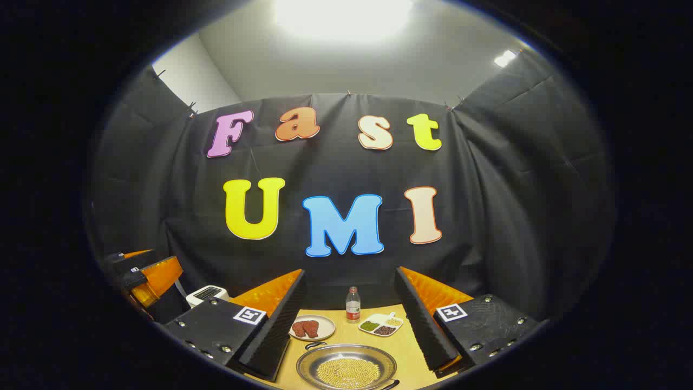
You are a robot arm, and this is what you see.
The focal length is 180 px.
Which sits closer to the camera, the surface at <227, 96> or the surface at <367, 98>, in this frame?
surface at <367, 98>
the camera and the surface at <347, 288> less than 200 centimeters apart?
yep
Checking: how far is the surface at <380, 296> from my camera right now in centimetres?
70.0
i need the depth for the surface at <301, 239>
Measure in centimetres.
71.8
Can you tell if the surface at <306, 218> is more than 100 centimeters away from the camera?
nope
